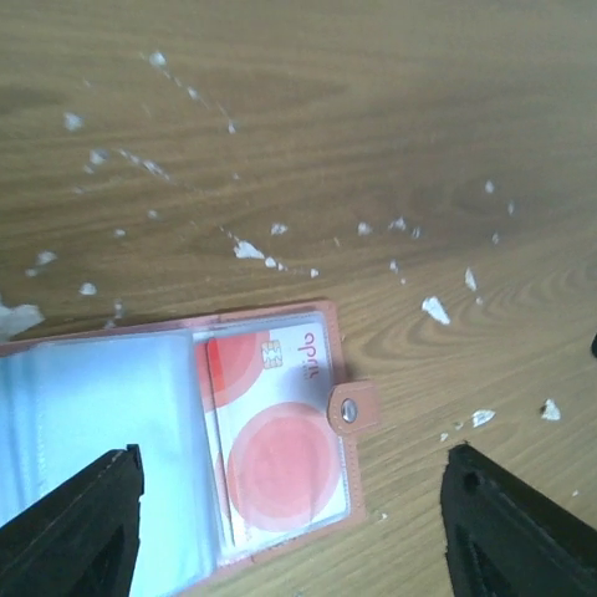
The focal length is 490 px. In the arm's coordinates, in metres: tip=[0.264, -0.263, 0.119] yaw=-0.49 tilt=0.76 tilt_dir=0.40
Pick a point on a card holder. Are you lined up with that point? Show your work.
Card holder: pixel (254, 361)
Where the gripper would land if it went straight down: (156, 425)
Gap right in the image ≈ 0.040 m
Gap up in the image ≈ 0.023 m
Image right, in the arm's axes = (cos(yaw), sin(yaw)) = (cos(-0.49), sin(-0.49)) = (0.882, -0.471)
Image up, in the arm's axes = (-sin(yaw), cos(yaw)) = (0.471, 0.882)
Move = gap right · image right + gap up · image up = 0.040 · (0.882, -0.471) + 0.023 · (0.471, 0.882) = (0.046, 0.001) m
Goal = tip + move = (0.264, -0.263) + (0.046, 0.001) = (0.310, -0.262) m
Length of the move = √(0.046² + 0.001²) = 0.046 m
Lined up (within 0.02 m)? 0.046 ≥ 0.02, so no
